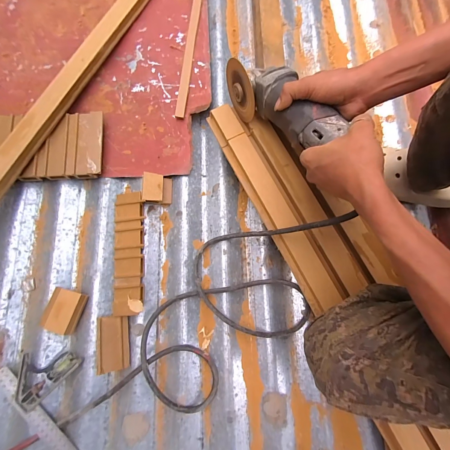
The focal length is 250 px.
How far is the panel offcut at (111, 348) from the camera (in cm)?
41.8
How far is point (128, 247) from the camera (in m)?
0.443
